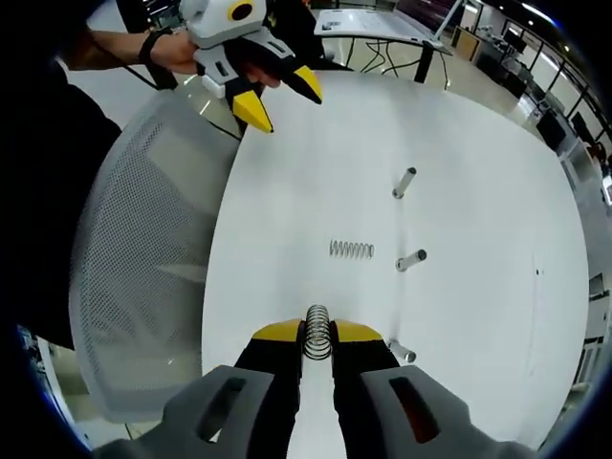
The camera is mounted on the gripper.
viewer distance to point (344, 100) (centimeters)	33.7
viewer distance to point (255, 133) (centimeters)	31.6
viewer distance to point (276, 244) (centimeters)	25.0
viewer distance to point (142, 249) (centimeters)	21.0
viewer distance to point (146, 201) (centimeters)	20.9
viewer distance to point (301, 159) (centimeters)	29.0
